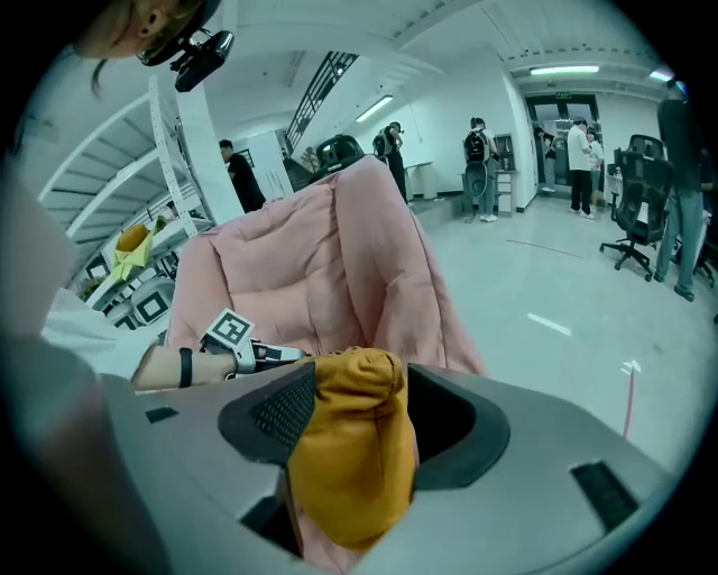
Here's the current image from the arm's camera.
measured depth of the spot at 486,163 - 1.691 m
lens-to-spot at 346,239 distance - 0.350 m
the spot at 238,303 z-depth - 0.396 m
